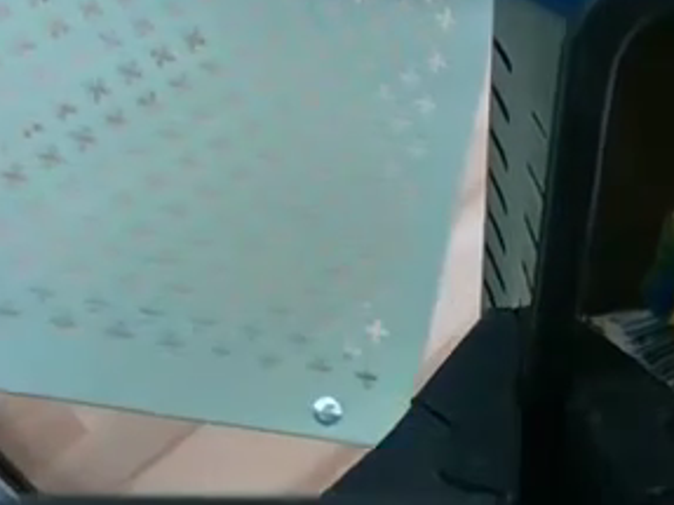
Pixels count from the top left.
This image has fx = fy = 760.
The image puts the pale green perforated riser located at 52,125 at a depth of 24.7 centimeters.
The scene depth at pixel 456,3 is 26.2 centimeters.
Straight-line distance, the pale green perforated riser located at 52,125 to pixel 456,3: 13.8 centimeters.
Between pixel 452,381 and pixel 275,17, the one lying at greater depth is pixel 275,17.
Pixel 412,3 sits 26.0 centimeters from the camera.
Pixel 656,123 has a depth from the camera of 10.6 centimeters.
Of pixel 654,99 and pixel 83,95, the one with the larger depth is pixel 83,95.
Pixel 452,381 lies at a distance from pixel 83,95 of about 20.1 centimeters.
